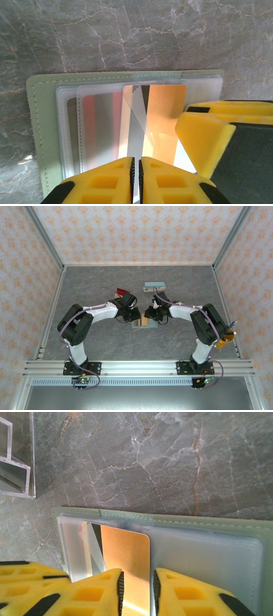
[INFO] Cam-frame gripper up/down to face the sage-green card holder at (43, 140): Up
[INFO] the sage-green card holder at (43, 140) left-right relation to gripper: Left
[INFO] sensor-to-orange-yellow credit card at (163, 114) distance: 127 millimeters
[INFO] claw alignment to the orange-yellow credit card at (163, 114): 21 millimeters to the right; 8 millimeters up
